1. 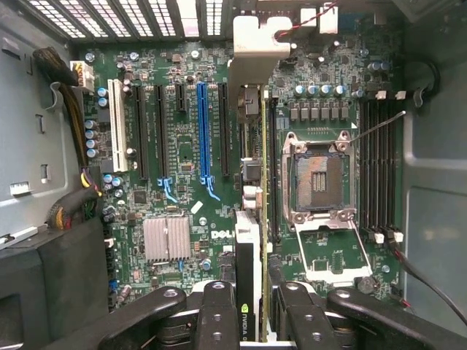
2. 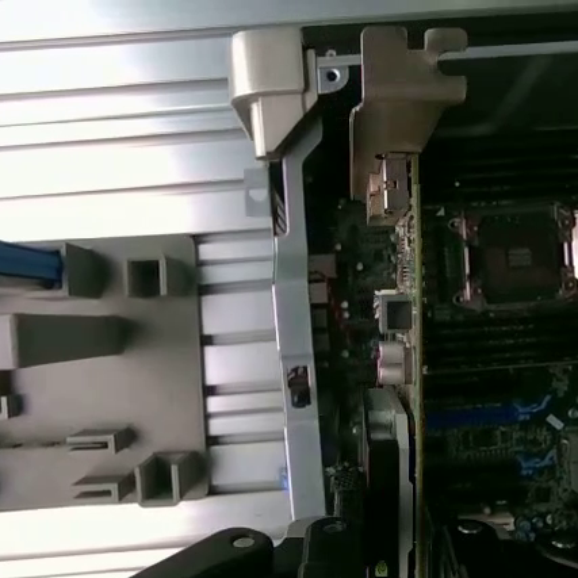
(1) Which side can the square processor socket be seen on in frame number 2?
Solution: Right
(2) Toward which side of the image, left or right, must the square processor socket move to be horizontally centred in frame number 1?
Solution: Left
